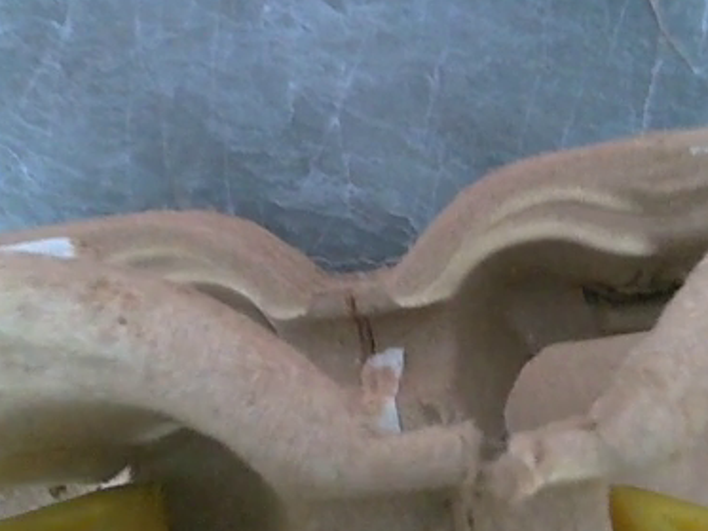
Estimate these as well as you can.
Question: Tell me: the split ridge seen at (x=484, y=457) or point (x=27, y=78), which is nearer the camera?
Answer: split ridge seen at (x=484, y=457)

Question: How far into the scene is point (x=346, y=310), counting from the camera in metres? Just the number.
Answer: 0.129

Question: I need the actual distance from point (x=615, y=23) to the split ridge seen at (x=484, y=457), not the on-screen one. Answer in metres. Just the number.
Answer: 0.138

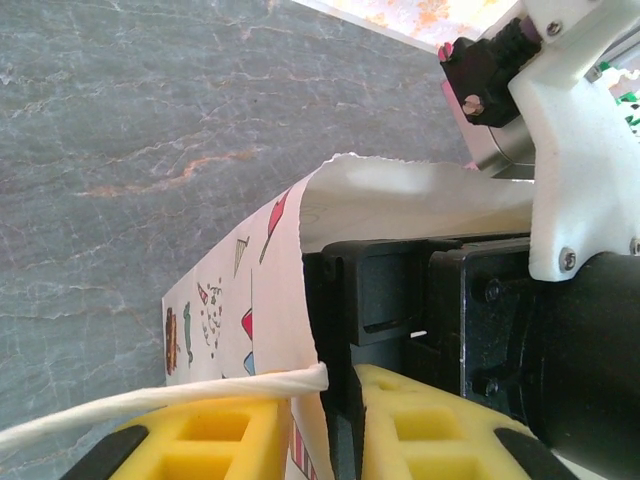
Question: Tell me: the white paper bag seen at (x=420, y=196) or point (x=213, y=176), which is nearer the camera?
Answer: white paper bag seen at (x=420, y=196)

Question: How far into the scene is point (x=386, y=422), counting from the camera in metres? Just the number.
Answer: 0.065

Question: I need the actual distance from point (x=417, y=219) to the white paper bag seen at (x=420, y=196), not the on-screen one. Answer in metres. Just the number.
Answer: 0.012

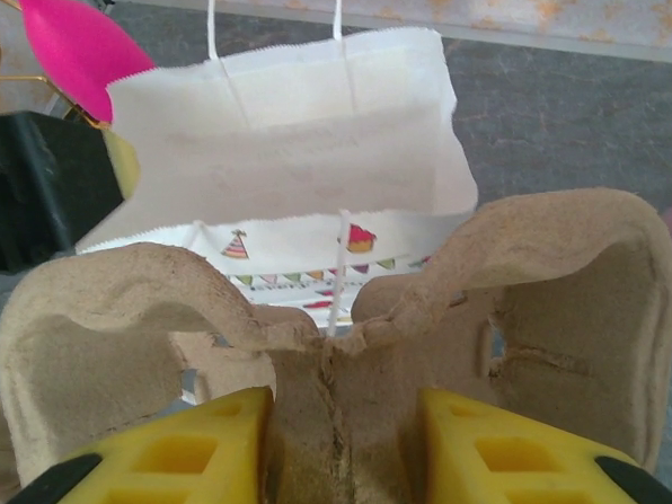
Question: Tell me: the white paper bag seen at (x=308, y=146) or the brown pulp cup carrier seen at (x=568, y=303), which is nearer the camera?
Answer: brown pulp cup carrier

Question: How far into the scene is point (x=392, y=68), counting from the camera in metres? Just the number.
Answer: 0.277

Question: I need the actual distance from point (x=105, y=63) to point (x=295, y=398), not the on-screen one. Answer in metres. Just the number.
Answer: 0.408

